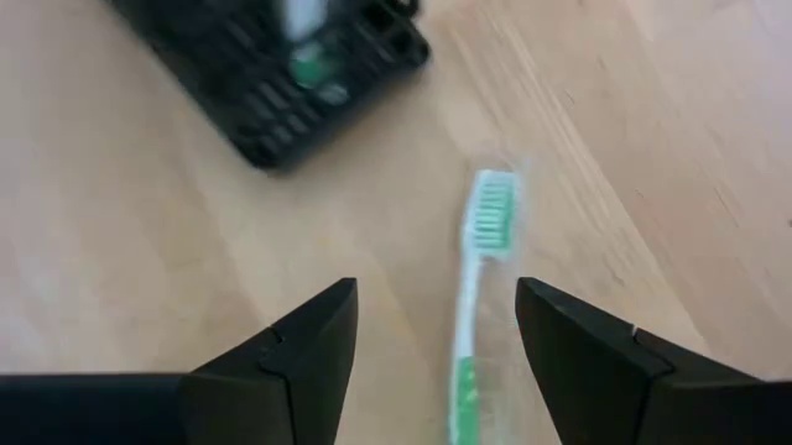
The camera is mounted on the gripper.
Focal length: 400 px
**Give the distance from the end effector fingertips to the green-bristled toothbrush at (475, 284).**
39 millimeters.

